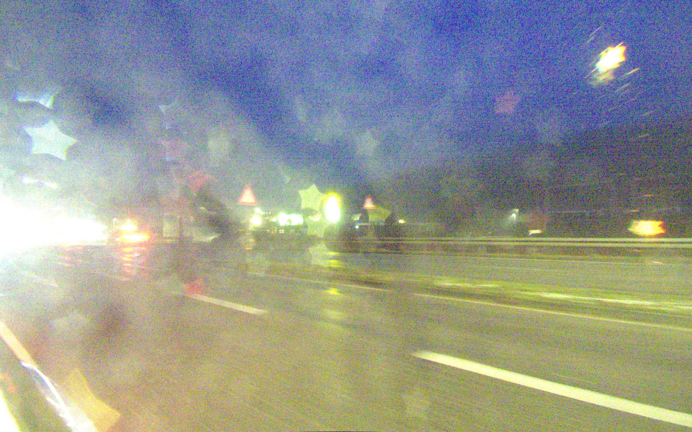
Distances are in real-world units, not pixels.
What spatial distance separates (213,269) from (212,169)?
11.5ft

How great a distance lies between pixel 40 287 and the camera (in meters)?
8.97

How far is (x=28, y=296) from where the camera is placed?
301 inches

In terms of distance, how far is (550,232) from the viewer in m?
18.3

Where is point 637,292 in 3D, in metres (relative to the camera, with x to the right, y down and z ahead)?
(5.24, 1.33, 6.35)

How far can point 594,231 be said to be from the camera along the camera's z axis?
19.1 metres

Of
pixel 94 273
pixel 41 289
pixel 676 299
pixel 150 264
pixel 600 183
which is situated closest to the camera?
pixel 676 299

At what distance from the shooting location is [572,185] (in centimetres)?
5950

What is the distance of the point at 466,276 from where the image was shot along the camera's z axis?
9.14 m

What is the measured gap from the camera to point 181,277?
10454mm

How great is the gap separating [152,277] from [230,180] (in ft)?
14.1

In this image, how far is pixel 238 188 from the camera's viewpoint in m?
13.2

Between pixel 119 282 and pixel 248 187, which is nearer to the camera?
pixel 119 282

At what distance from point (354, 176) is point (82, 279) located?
13100 millimetres

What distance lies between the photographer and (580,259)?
1342cm

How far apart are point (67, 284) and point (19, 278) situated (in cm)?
274

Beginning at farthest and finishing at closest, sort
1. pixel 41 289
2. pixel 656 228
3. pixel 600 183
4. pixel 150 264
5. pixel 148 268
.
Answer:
pixel 600 183
pixel 656 228
pixel 150 264
pixel 148 268
pixel 41 289

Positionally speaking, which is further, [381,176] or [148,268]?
[381,176]

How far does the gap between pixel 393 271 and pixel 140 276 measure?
7.49m

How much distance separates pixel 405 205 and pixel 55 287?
59393 millimetres

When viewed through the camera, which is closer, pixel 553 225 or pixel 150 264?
pixel 150 264

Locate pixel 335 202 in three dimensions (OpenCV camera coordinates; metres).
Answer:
(-1.10, -2.46, 75.58)

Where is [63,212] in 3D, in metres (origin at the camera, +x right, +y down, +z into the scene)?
(-44.56, -0.42, 57.94)
